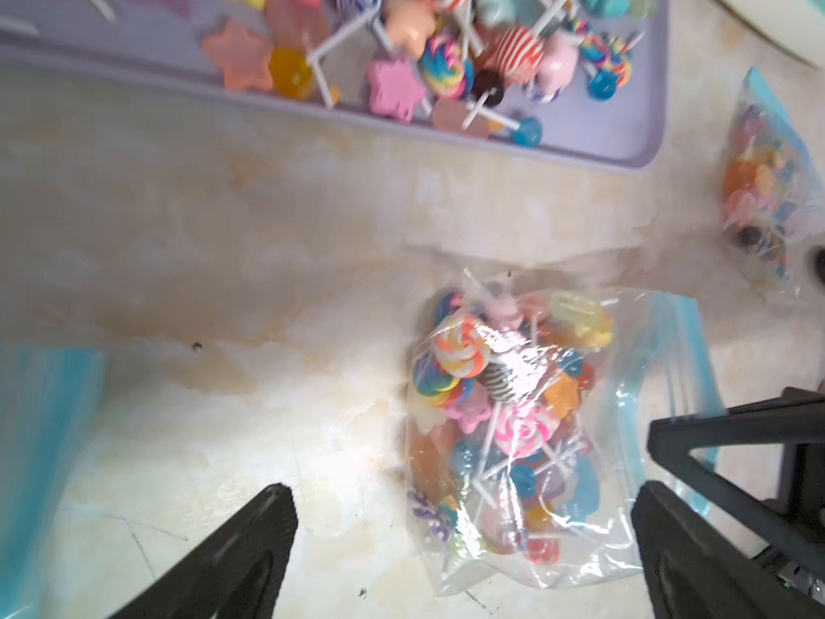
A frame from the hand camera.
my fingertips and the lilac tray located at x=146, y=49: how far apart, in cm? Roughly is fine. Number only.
16
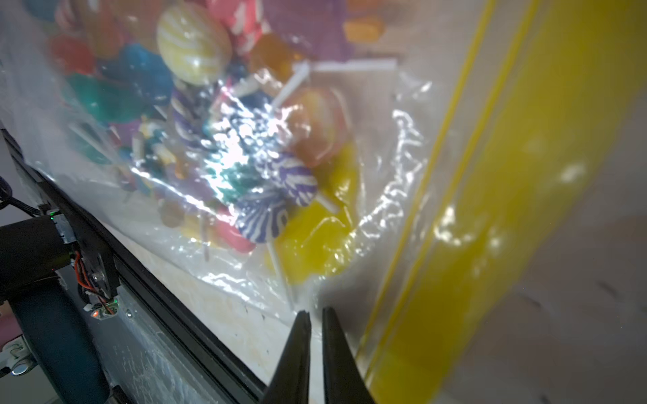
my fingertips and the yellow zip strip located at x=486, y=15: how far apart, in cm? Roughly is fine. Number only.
10
